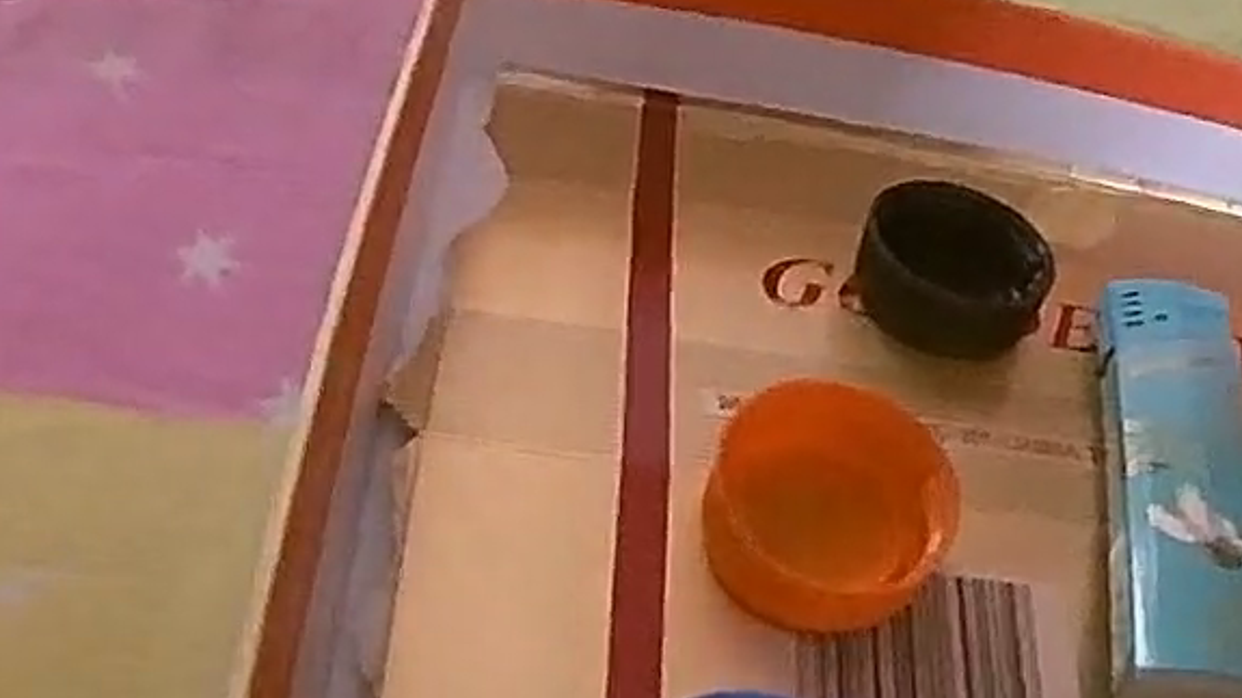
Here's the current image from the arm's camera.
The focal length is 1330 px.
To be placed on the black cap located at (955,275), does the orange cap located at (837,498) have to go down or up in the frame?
up

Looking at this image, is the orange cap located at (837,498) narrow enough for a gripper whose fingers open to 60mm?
yes

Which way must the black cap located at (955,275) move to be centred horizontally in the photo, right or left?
left

